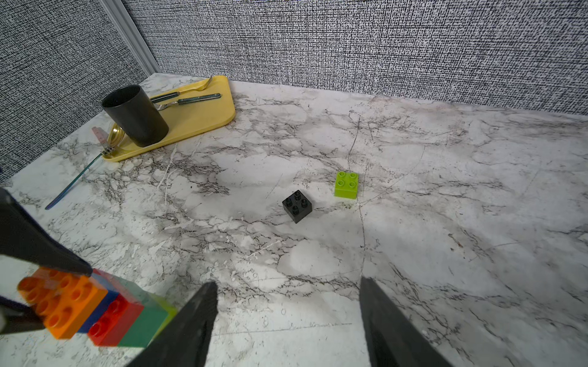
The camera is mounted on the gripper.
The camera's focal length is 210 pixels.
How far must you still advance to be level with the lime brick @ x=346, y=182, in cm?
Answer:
approx. 21 cm
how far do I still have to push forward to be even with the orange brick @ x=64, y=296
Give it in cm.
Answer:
approx. 3 cm
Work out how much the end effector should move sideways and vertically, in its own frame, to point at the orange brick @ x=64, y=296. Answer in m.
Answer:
left 0.15 m, down 0.04 m
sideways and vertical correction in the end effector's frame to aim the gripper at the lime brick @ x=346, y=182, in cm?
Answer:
right 9 cm, down 6 cm
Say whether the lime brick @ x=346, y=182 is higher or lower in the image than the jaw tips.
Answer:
higher
